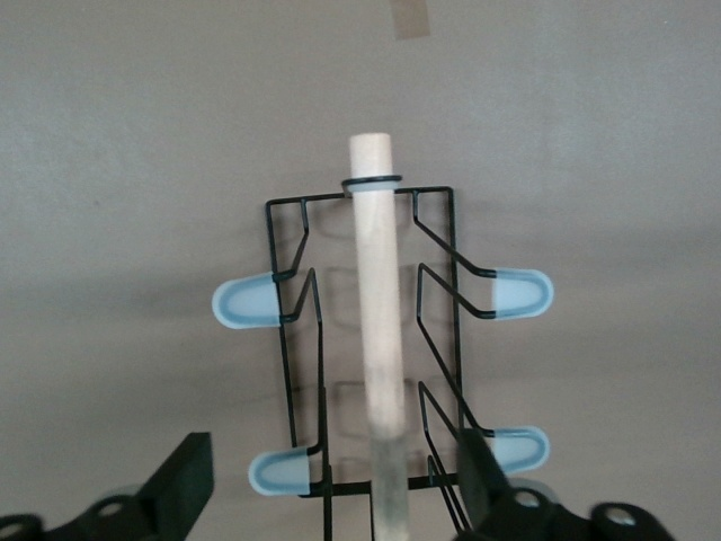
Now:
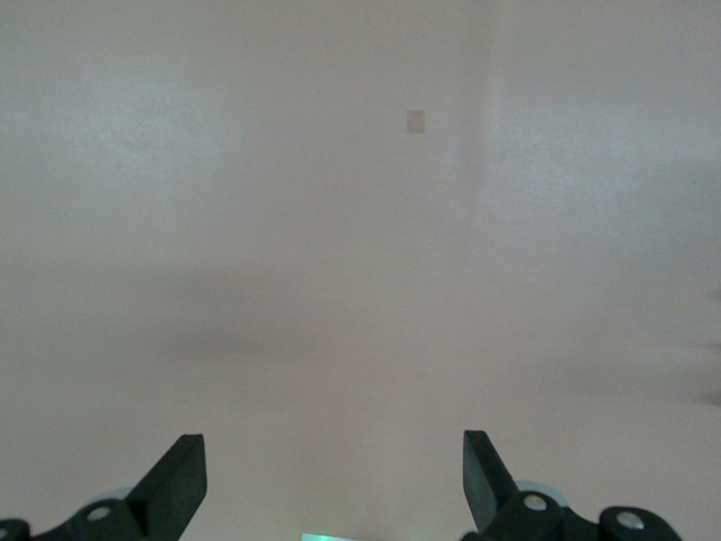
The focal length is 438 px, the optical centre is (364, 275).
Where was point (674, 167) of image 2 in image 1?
out of view
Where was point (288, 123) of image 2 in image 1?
[158, 60]
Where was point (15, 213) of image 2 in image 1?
out of view
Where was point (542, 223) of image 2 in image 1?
[680, 175]
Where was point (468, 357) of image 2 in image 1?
[574, 443]
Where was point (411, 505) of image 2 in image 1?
out of view
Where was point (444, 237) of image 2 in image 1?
[500, 233]
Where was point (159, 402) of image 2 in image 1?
out of view
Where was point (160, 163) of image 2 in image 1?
out of view
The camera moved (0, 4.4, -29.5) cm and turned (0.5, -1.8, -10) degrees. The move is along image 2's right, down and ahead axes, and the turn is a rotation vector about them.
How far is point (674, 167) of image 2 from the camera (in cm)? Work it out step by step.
In image 1: out of view, so can't triangulate
Depth ≈ 58.3 cm
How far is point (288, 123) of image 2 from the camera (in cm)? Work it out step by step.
In image 1: (158, 60)
Lens distortion: small
With the camera's turn undone = (158, 60) rotated by (-0.5, 1.8, 10) degrees = (215, 37)
Shift in y = 37 - 123 = -86 px
Pixels from centre = 37 - 275 = -238 px
Depth = (focal length × move down - pixels from centre × move ahead) / shift = (438 × 4.4 - (-238) × (-29.5)) / (-86) = (1927.2 - 7021) / (-86) = -5093.8 / (-86) = 59.2 cm
